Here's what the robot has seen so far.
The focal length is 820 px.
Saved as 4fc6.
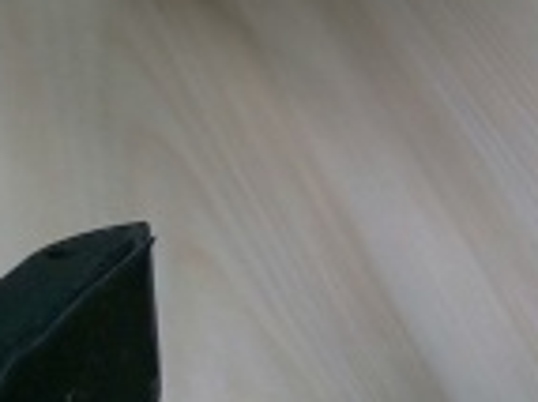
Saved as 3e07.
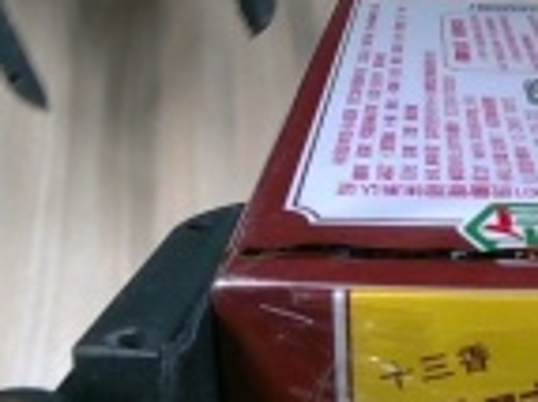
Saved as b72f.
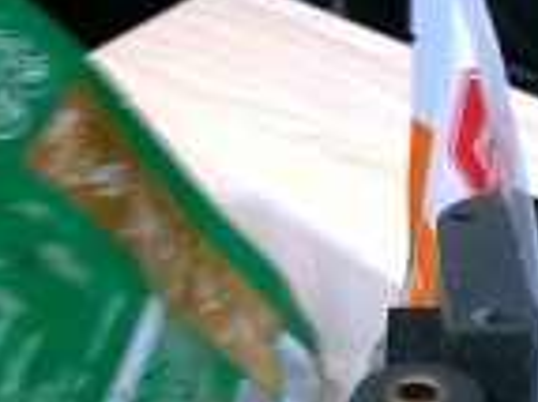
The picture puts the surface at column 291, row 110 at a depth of 0.54 m.
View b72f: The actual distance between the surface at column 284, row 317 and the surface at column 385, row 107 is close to 0.22 m.
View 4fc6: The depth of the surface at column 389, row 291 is 0.17 m.
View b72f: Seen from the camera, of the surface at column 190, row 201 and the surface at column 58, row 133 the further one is the surface at column 190, row 201.
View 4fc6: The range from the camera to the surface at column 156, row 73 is 0.24 m.
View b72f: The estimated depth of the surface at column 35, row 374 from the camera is 0.23 m.
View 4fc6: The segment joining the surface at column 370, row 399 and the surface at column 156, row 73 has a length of 0.12 m.
